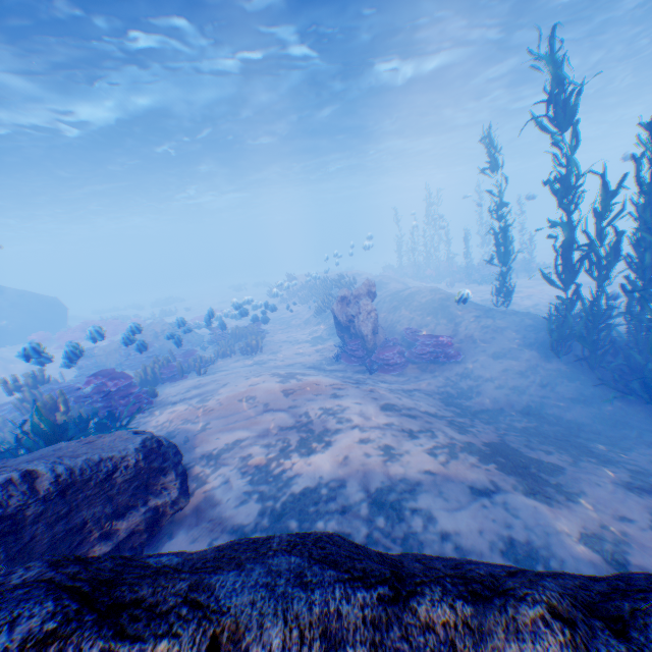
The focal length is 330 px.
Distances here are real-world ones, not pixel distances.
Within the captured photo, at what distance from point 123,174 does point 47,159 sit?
6.36 meters

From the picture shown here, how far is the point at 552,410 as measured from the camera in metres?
7.53

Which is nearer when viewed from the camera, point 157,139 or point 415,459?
point 415,459

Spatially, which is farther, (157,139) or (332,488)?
(157,139)

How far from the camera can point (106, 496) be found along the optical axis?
140 inches

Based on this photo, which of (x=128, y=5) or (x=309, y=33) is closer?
(x=128, y=5)

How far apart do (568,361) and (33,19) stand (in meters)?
19.1

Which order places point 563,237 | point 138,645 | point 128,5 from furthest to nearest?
point 128,5 > point 563,237 > point 138,645

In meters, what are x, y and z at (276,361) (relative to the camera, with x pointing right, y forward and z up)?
(-2.10, 13.88, -1.50)

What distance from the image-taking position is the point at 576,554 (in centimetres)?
327

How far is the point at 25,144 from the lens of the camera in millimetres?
18984

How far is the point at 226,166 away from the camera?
3009 cm

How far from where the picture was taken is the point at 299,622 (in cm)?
108

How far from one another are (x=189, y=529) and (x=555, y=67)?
1144 centimetres

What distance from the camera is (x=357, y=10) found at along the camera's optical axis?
39.8 feet

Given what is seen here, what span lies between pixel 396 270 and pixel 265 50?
72.9ft

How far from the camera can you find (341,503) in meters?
3.90

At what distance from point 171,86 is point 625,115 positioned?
44317mm

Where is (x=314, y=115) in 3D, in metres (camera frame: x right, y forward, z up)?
(-0.77, 21.39, 13.80)

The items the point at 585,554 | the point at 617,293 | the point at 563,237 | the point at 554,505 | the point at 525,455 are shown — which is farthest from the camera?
the point at 617,293

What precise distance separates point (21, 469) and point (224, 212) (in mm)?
62875

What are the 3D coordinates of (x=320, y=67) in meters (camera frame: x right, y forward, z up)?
(-0.27, 15.69, 12.43)

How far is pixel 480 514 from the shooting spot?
144 inches
